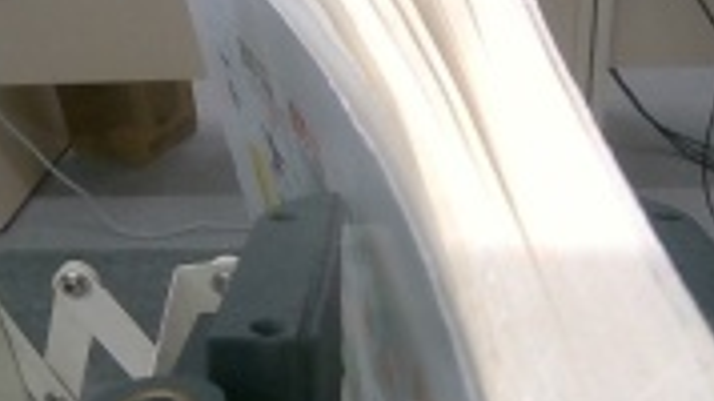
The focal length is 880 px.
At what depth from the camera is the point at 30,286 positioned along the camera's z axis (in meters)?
1.606

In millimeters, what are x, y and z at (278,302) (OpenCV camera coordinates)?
(-7, 9, 80)

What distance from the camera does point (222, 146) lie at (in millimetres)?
1985

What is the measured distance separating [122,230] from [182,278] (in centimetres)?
152.4

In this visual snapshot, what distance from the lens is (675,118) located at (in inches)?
69.45

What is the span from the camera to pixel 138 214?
1774 mm

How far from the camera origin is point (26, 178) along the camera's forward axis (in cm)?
182.1

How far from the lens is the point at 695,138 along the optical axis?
1.732 meters

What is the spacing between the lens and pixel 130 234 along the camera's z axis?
5.621 ft

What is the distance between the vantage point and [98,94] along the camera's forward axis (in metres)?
1.881

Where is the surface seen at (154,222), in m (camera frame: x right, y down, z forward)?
(-0.399, 0.044, 1.742)

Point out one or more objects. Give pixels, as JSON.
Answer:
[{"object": "thick page block", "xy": [583, 326]}]
